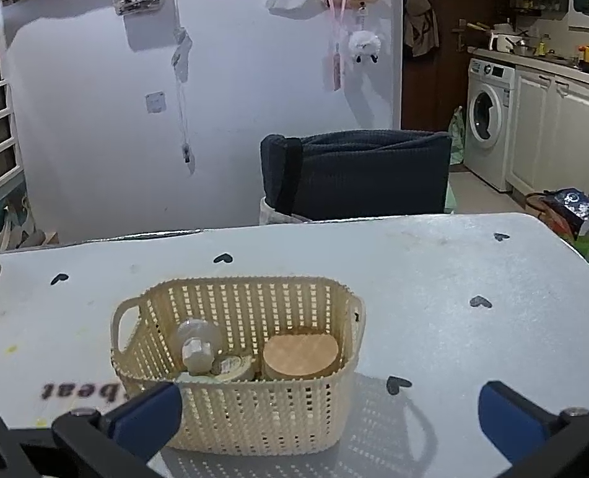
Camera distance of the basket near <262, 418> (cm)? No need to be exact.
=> 32 cm
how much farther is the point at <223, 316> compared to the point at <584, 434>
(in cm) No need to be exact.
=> 37 cm
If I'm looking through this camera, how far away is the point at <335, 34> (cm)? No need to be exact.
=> 116 cm
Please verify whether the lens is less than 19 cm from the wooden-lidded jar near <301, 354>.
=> no
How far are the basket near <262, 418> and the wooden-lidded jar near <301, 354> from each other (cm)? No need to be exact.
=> 9 cm
